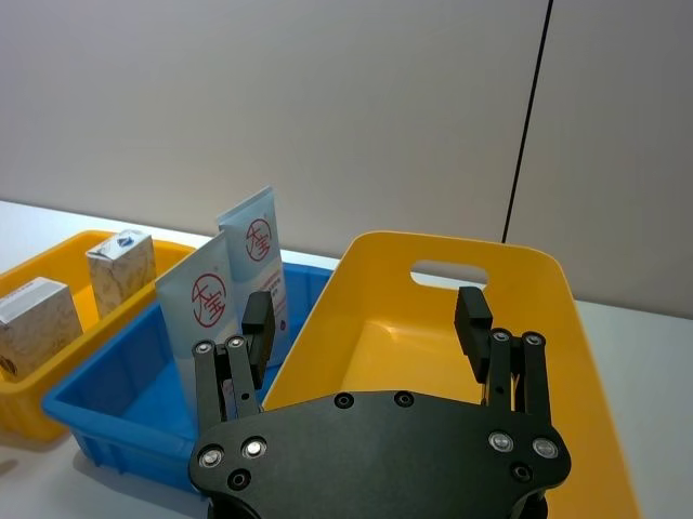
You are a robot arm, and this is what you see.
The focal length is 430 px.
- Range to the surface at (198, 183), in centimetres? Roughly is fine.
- 67 centimetres
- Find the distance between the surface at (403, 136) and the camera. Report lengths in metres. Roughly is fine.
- 0.53 metres
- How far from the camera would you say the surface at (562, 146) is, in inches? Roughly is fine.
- 19 inches
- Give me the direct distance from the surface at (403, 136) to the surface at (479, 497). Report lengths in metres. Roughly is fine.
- 0.48 metres
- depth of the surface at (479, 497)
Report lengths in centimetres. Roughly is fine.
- 10 centimetres
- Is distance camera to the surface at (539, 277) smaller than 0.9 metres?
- Yes
